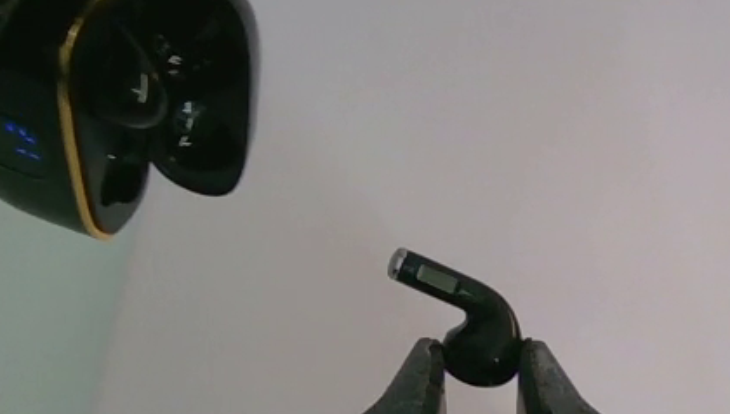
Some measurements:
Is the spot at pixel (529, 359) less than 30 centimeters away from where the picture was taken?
Yes.

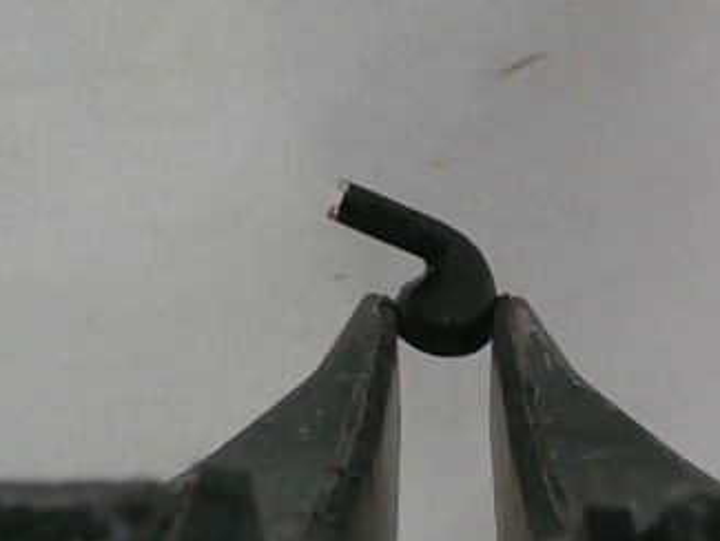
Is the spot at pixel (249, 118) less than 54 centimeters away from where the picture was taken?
Yes.

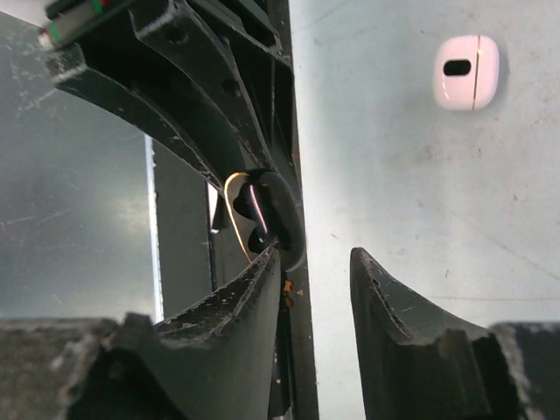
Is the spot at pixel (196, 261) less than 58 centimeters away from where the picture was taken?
Yes.

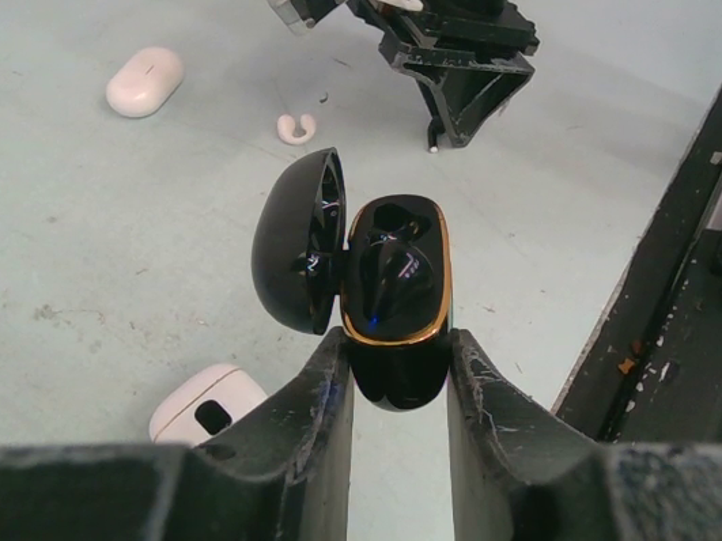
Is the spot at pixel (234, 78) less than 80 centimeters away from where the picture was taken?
Yes.

